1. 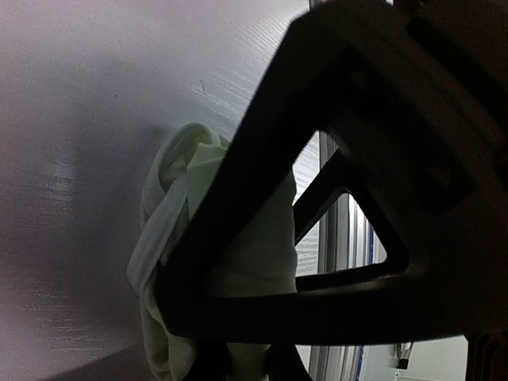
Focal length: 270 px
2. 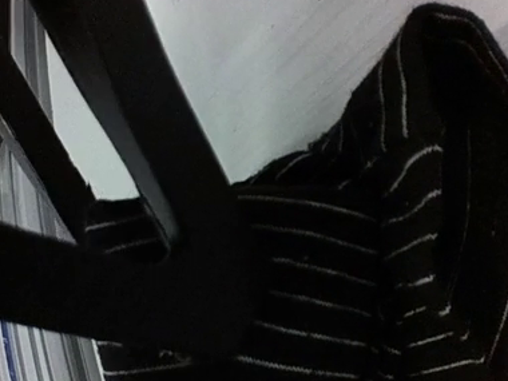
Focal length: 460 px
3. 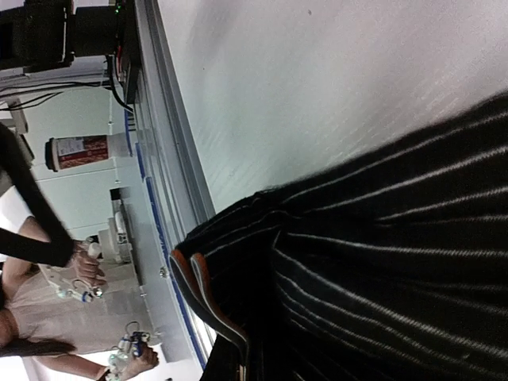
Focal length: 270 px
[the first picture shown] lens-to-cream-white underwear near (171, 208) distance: 7.7 centimetres.
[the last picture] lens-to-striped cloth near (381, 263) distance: 5.3 centimetres.
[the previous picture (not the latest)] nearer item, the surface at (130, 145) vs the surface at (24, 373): The surface at (130, 145).
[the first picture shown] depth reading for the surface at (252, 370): 6.0 centimetres.
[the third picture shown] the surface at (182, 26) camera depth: 15.1 centimetres.
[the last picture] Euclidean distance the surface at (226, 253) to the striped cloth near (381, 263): 4.4 centimetres.
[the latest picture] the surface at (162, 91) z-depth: 19.1 centimetres.
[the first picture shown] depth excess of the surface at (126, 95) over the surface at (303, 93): 3.2 centimetres.
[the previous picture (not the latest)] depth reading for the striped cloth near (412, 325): 6.3 centimetres.
